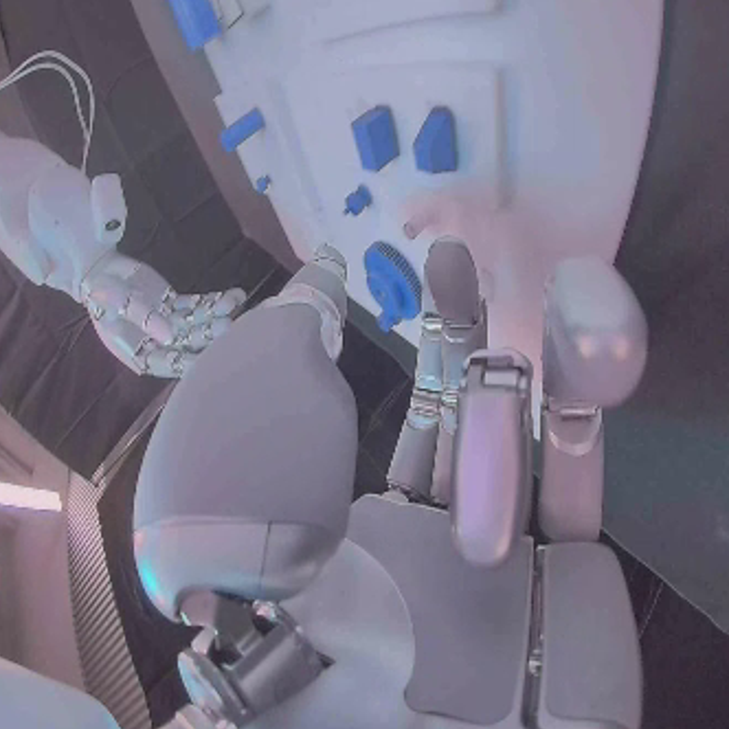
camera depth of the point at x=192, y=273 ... 108.0 centimetres
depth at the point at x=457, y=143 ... 11.0 centimetres
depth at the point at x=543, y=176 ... 9.4 centimetres
